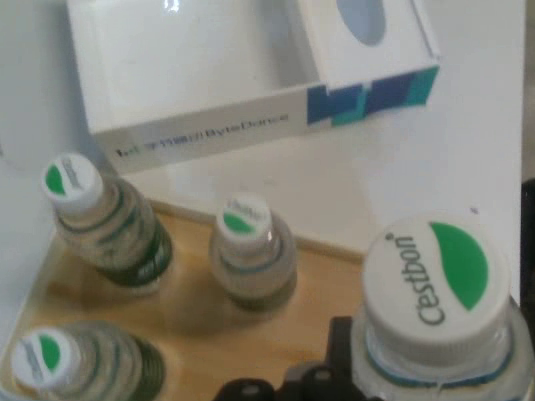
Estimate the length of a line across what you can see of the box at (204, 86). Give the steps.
True span ≈ 31.8 cm
Opposite edges: (81, 86), (431, 86)
Span in pixels = 431 - 81 = 350 px
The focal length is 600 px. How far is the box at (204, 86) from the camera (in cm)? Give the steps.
Distance from the camera = focal length * true span / span in pixels = 600 * 31.8 / 350 = 54.5 cm
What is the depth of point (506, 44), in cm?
62.7
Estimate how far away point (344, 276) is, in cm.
54.1
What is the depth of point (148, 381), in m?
0.432
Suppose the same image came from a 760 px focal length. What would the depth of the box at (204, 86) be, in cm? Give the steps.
Distance from the camera = focal length * true span / span in pixels = 760 * 31.8 / 350 = 69.1 cm
